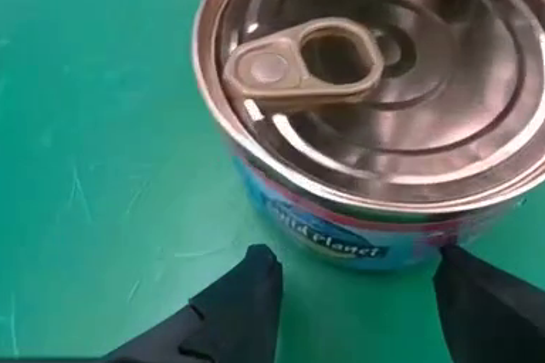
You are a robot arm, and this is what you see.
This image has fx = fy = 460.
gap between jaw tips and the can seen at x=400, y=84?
Roughly 1.7 in.
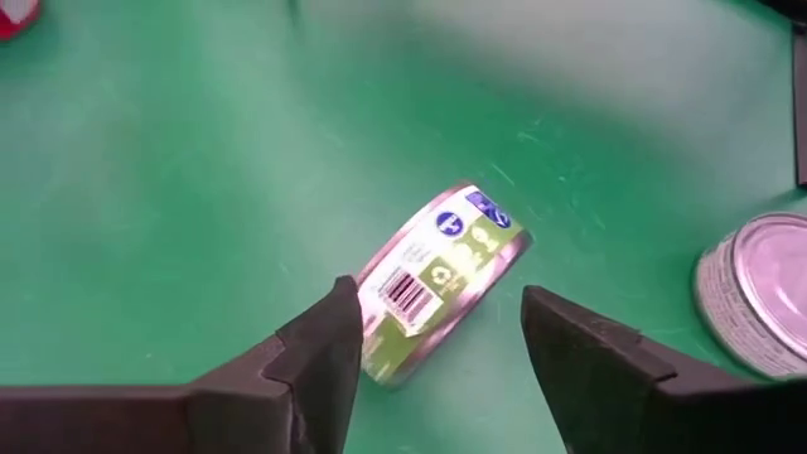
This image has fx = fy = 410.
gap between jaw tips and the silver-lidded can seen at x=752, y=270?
Roughly 7.0 in.
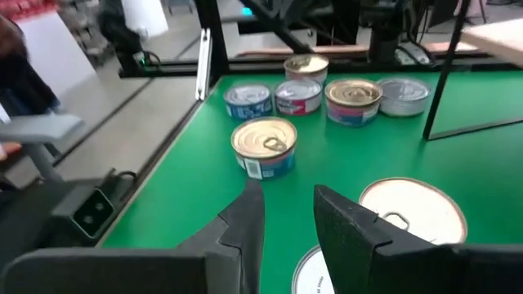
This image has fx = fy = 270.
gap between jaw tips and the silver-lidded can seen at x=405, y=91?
Roughly 16.0 in.
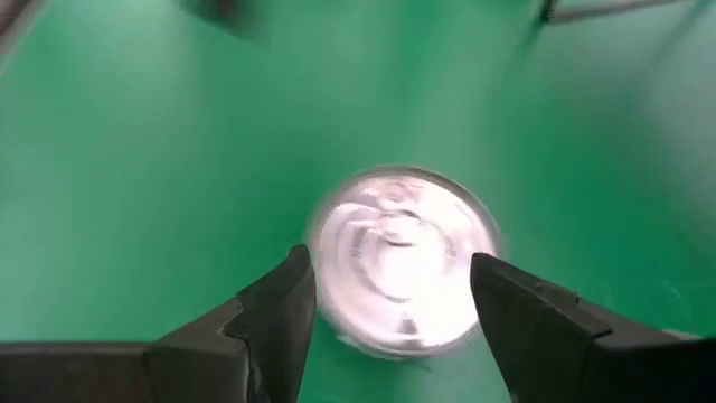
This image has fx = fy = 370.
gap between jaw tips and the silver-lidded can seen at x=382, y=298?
Roughly 2.8 in.
